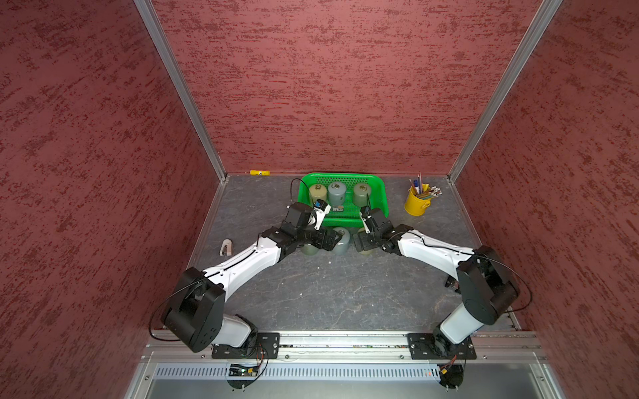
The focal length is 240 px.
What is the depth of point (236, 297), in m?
0.849
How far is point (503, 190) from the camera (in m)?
0.912
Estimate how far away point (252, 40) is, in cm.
79.0
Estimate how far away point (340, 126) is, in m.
1.046
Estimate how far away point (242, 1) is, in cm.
71.4
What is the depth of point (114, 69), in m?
0.635
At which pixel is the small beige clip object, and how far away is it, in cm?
(226, 244), 96.0 cm
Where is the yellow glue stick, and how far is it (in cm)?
(261, 172), 124.7 cm
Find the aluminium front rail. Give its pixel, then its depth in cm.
(302, 355), 74.6 cm
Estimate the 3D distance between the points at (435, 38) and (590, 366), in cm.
102.1
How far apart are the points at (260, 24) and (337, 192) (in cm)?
65.3
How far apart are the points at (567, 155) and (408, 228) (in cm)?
49.6
